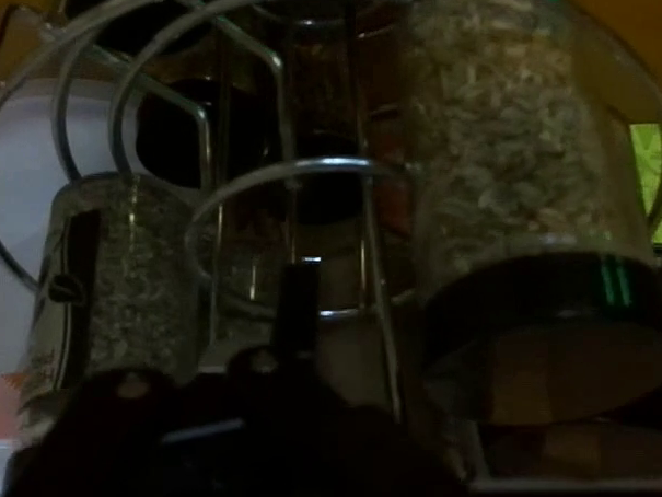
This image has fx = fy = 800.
> Which is nearer in depth, point (571, 68) or point (150, 238)?
Point (571, 68) sits closer.
> Point (112, 266) further away than point (524, 122)?
Yes.
> How far does the camera sit from point (561, 96) in cm?
The depth is 14.4 cm.
> Check whether the distance from the camera to point (438, 158) is below 30 cm.
Yes.
> what depth is point (56, 270) at
Answer in cm.
18.9 cm, roughly.
